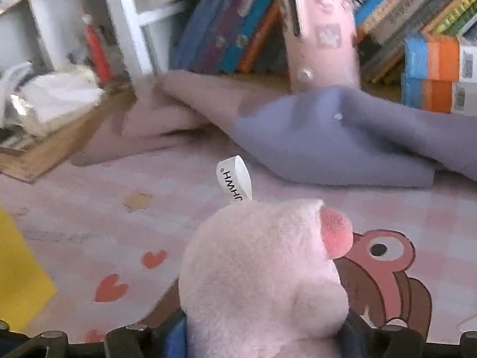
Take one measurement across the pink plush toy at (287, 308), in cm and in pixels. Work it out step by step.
Physical size ≈ 5.3 cm
Opposite edges: (182, 308), (348, 308)
Apparent size = 348 - 182 = 166 px
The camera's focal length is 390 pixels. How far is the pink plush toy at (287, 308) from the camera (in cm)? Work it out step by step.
Depth = focal length · physical size / apparent size = 390 · 5.3 / 166 = 12.5 cm
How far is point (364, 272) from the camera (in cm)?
28.3
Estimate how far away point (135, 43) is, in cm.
52.4
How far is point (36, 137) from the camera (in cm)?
51.9
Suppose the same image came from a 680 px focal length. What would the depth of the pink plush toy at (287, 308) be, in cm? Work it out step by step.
Depth = focal length · physical size / apparent size = 680 · 5.3 / 166 = 21.7 cm
